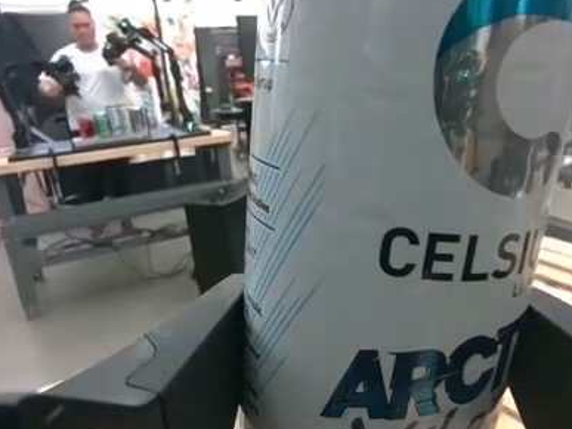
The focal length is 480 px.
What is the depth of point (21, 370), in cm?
209.7
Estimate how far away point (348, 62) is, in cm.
6.4
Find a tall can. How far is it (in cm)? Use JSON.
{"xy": [421, 48], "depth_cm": 6.1}
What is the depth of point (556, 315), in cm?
8.3
